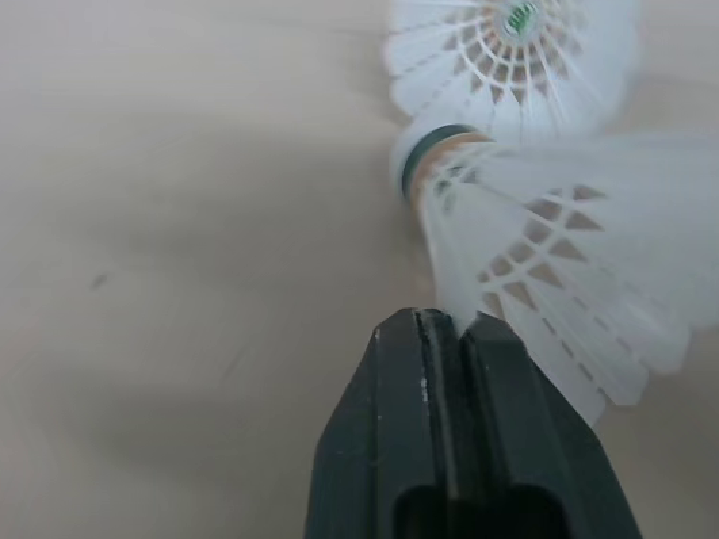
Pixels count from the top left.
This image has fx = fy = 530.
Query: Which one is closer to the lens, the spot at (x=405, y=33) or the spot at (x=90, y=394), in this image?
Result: spot at (x=90, y=394)
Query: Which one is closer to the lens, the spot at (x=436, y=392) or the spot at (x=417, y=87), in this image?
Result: spot at (x=436, y=392)
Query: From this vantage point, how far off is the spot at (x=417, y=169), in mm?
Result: 130
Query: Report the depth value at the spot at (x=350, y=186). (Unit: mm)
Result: 140
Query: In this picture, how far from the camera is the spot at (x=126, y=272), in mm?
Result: 128
